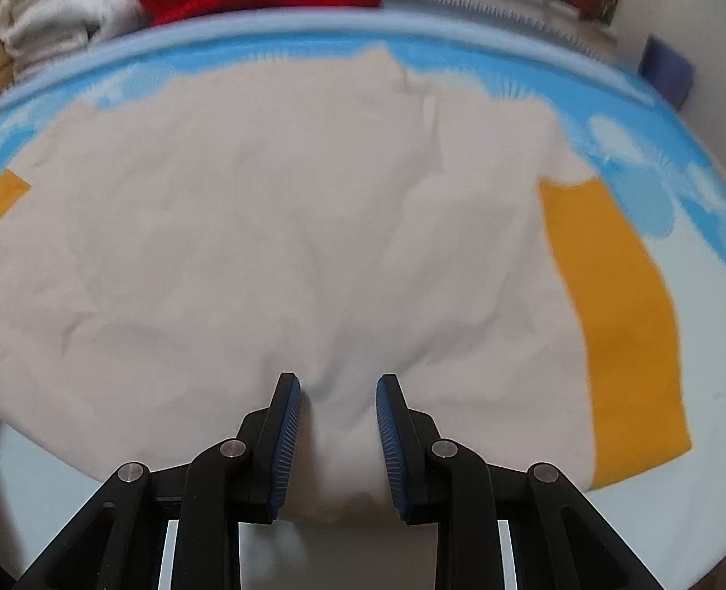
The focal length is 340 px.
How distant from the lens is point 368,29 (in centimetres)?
48.2

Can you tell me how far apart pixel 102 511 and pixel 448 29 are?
77.6 centimetres

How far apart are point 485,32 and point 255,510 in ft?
2.726

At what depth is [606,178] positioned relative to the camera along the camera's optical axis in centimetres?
31.8

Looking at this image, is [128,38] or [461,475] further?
[128,38]

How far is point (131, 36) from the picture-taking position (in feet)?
1.483

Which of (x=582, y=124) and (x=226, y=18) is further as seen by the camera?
(x=226, y=18)

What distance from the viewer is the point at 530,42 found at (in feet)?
1.851

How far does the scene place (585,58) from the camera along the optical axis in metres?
0.717

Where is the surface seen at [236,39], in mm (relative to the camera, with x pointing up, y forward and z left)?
(460, 459, 217)

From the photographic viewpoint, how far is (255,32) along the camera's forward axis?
1.512 ft

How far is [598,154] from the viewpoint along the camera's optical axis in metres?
0.349

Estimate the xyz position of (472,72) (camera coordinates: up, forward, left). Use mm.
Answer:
(338, 427, -175)

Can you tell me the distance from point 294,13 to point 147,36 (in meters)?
0.309

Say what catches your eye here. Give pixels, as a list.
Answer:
- bed sheet (725,338)
- large pale pink garment (251,249)

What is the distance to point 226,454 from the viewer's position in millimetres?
74

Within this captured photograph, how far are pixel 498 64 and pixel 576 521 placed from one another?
2.149ft

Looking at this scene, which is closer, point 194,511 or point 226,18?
point 194,511
